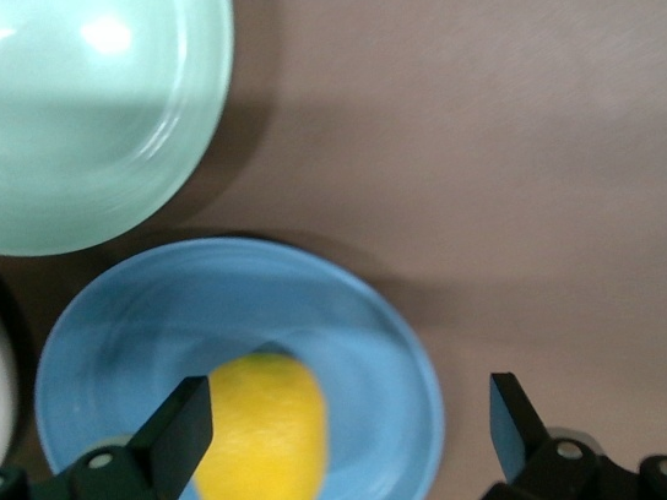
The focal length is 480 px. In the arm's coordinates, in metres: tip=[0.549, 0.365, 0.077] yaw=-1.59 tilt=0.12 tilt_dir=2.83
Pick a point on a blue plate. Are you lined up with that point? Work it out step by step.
Blue plate: at (356, 316)
Going straight down, the gripper lands at: (363, 300)
Gap right in the picture ≈ -0.004 m
Gap up in the picture ≈ -0.008 m
Picture right, in the arm's axes = (cos(yaw), sin(yaw)) = (cos(-1.59), sin(-1.59)) = (-0.019, -1.000)
Picture up, in the arm's axes = (-sin(yaw), cos(yaw)) = (1.000, -0.019)
Move = gap right × picture right + gap up × picture up = -0.004 × (-0.019, -1.000) + (-0.008) × (1.000, -0.019) = (-0.008, 0.004) m
New position = tip + move = (0.549, 0.365) + (-0.008, 0.004) = (0.541, 0.369) m
Length of the move = √((-0.008)² + 0.004²) = 0.009 m
Lined up (within 0.02 m)? 0.009 < 0.02, so yes
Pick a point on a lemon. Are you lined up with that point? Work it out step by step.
Lemon: at (264, 427)
Going straight down, the gripper lands at: (363, 300)
Gap right in the picture ≈ -0.040 m
Gap up in the picture ≈ -0.040 m
Picture right, in the arm's axes = (cos(yaw), sin(yaw)) = (cos(-1.59), sin(-1.59)) = (-0.019, -1.000)
Picture up, in the arm's axes = (-sin(yaw), cos(yaw)) = (1.000, -0.019)
Move = gap right × picture right + gap up × picture up = -0.040 × (-0.019, -1.000) + (-0.040) × (1.000, -0.019) = (-0.039, 0.041) m
New position = tip + move = (0.549, 0.365) + (-0.039, 0.041) = (0.510, 0.406) m
Length of the move = √((-0.039)² + 0.041²) = 0.057 m
Lined up (within 0.02 m)? 0.057 ≥ 0.02, so no
